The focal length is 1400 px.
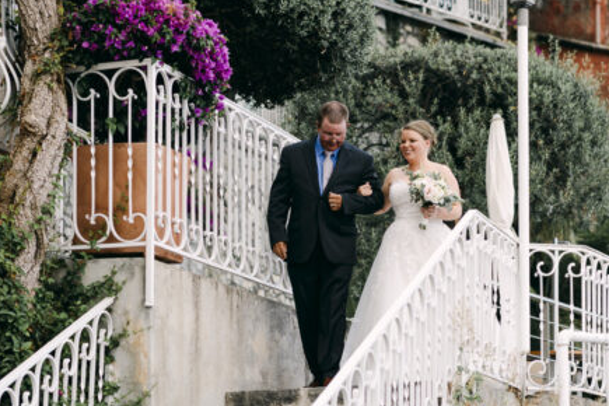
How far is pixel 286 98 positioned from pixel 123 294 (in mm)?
3598

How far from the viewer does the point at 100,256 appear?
341 inches

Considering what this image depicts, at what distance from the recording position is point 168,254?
8656mm

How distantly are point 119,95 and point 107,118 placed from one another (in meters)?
0.18

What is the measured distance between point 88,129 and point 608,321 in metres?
4.37

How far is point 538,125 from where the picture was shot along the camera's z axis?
16.1 metres

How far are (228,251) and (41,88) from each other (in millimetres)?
1655

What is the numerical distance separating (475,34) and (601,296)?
10.8m

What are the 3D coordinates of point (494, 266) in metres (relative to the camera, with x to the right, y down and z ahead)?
(1.25, 0.42, 9.19)

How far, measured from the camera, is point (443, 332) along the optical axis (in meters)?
8.15

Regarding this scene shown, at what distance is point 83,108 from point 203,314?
1704 millimetres

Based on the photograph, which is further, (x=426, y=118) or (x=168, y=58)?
(x=426, y=118)

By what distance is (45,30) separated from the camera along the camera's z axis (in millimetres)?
8916

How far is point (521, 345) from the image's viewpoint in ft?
30.3

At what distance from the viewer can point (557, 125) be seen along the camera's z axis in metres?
16.1

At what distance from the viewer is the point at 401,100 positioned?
16162 millimetres

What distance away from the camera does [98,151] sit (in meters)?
8.82

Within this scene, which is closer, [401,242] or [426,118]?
[401,242]

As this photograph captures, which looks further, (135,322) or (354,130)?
(354,130)

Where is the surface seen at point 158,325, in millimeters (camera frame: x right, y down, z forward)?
(-879, 739, 8409)

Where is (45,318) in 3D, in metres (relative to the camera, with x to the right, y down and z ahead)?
(-1.54, 0.68, 8.26)
